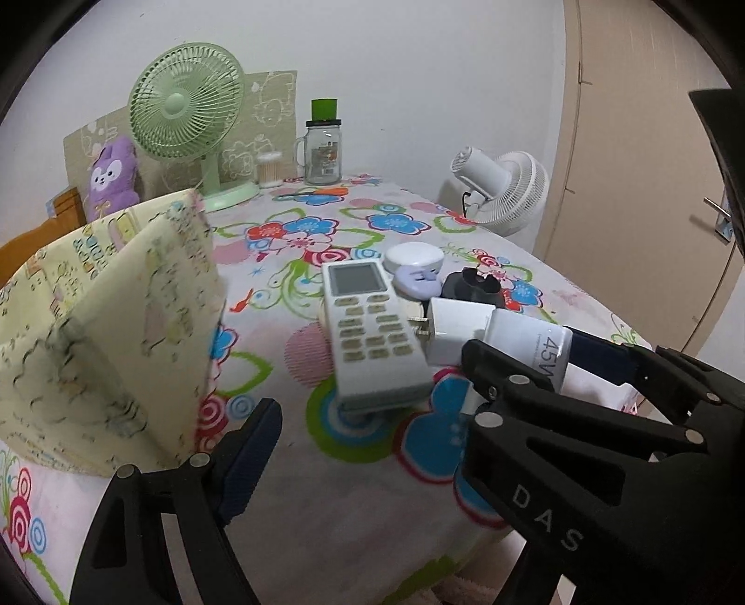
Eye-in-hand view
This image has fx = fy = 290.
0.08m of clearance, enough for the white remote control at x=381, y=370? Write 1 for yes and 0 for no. 1
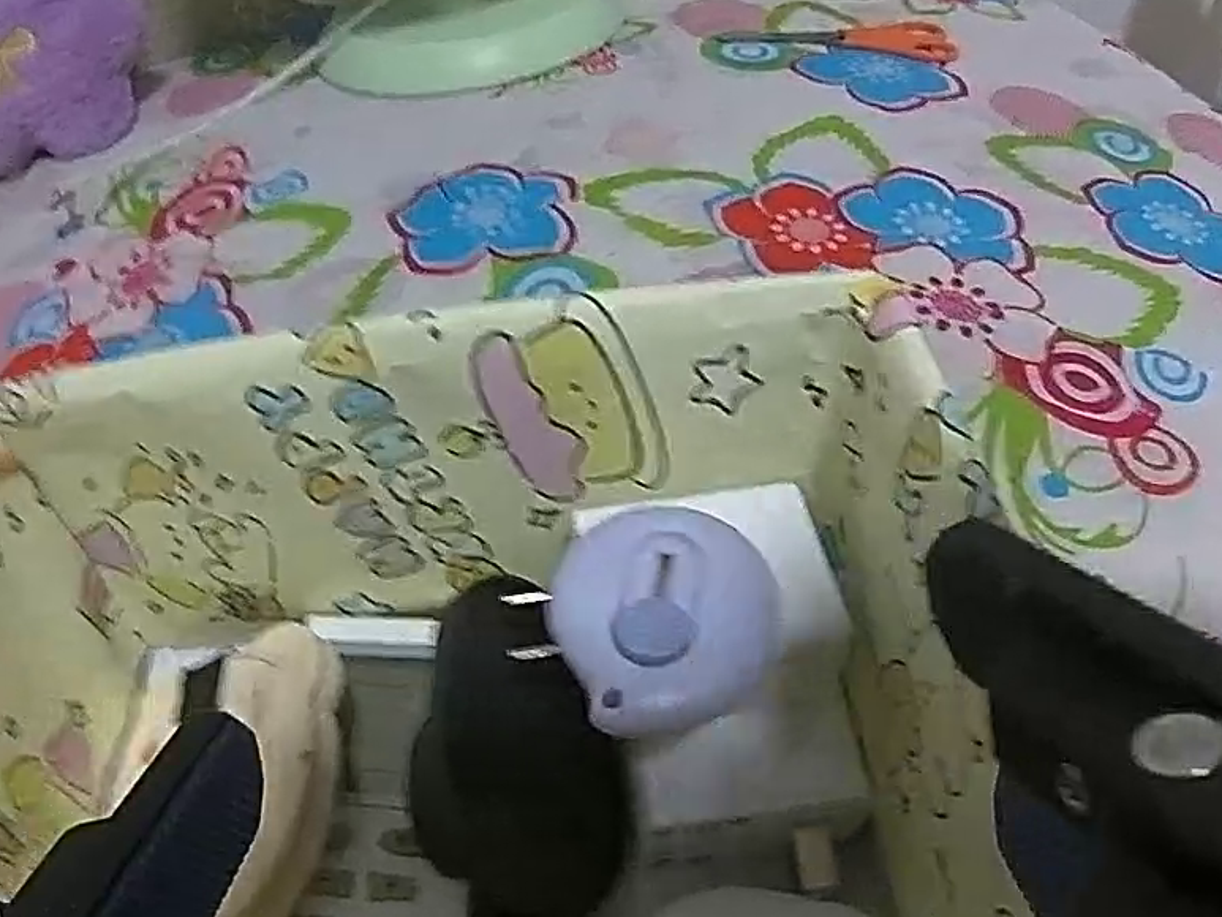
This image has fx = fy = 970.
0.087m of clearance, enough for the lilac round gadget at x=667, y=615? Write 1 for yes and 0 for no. 1
